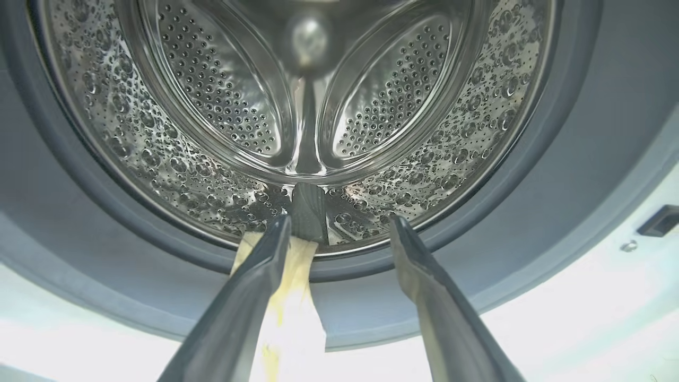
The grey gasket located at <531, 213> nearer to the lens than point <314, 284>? yes
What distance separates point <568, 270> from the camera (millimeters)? around 170 millimeters
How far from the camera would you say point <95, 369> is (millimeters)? around 179 millimeters
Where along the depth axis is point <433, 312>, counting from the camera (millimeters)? around 69 millimeters
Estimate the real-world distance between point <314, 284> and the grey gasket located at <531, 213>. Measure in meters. around 0.163 meters
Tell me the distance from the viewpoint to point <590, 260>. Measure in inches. around 6.4 inches
